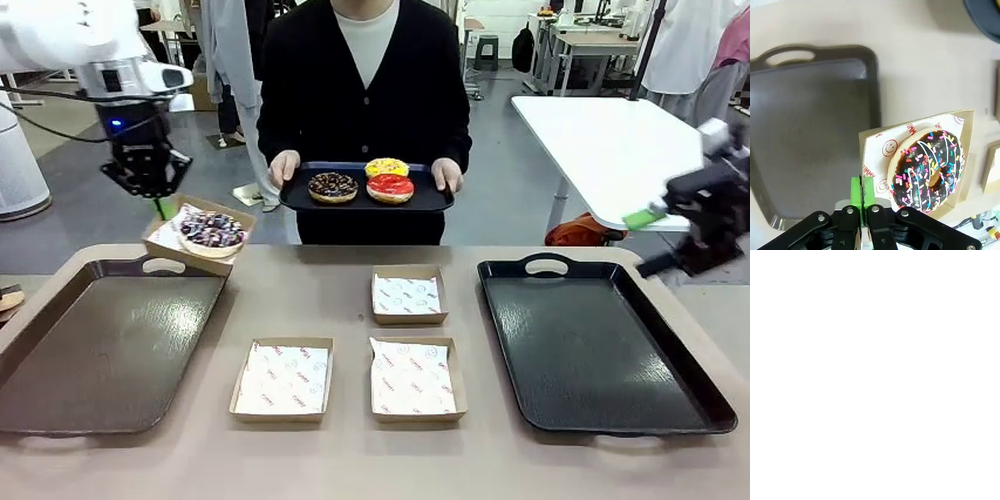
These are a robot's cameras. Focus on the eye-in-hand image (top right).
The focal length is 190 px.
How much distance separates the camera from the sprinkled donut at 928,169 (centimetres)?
16.5 centimetres.
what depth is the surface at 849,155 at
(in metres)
0.360 metres.
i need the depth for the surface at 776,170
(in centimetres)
34.6 centimetres.
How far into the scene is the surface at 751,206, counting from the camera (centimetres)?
36.8 centimetres.
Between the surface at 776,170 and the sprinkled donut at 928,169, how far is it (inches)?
12.4 inches.
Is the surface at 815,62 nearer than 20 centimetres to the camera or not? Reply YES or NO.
NO.
